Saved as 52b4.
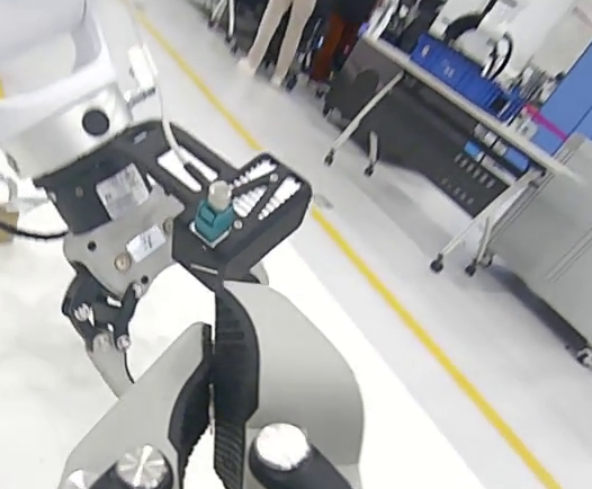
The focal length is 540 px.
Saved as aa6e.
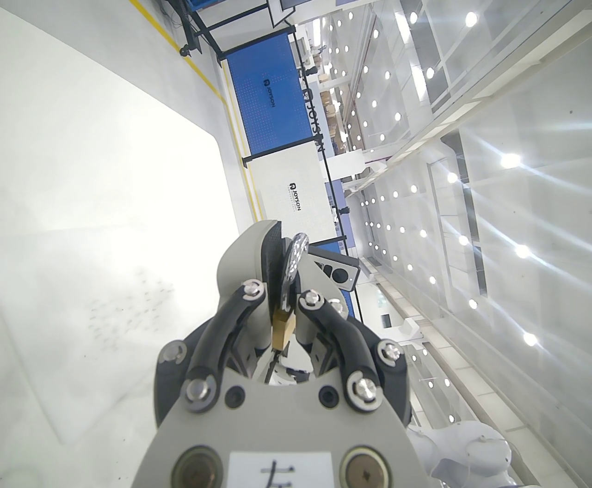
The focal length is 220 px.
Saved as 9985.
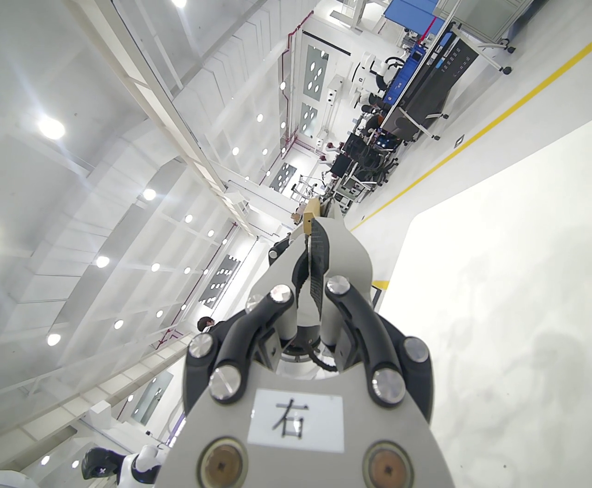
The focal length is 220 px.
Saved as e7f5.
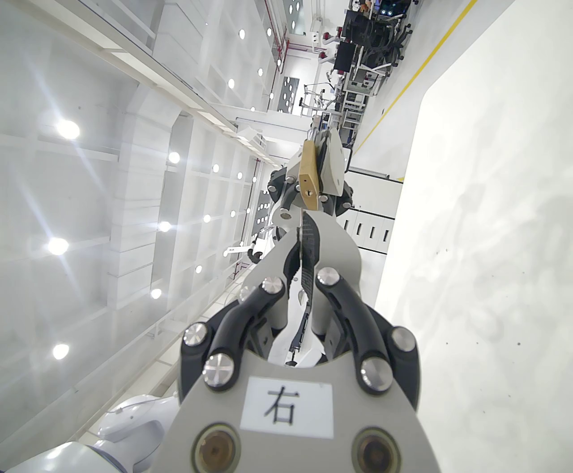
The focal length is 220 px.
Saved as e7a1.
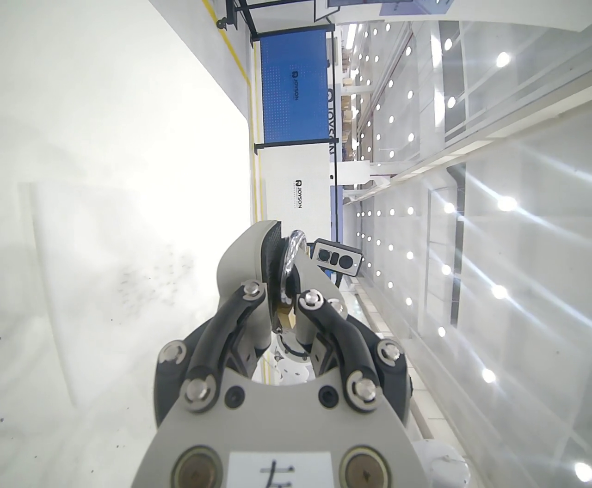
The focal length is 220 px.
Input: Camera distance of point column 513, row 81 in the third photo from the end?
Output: 168 cm
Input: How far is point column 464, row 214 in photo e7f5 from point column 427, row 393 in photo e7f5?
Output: 25 cm
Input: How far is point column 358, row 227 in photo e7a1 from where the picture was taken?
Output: 839 cm
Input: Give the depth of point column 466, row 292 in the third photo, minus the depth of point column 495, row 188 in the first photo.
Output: -276 cm
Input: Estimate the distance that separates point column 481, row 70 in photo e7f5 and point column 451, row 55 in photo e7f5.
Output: 226 cm
